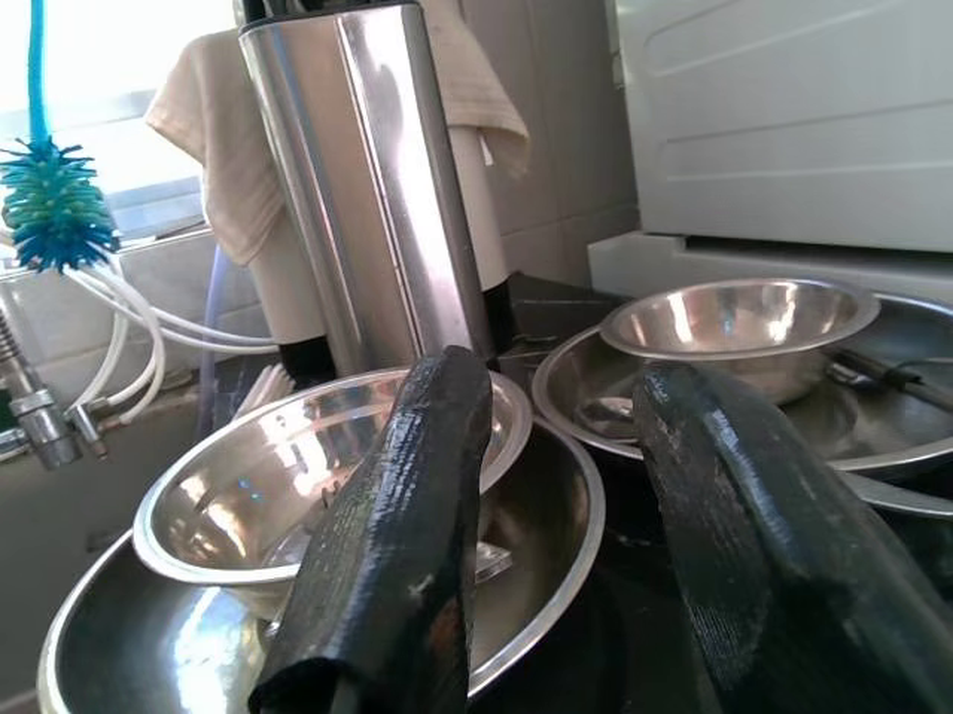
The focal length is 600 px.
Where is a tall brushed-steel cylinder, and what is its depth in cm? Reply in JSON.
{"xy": [346, 81], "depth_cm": 33.9}
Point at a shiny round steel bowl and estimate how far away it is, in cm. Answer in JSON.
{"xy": [143, 643], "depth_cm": 20.9}
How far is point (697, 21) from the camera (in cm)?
44.0
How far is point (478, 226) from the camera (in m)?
0.494
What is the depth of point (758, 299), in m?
0.318
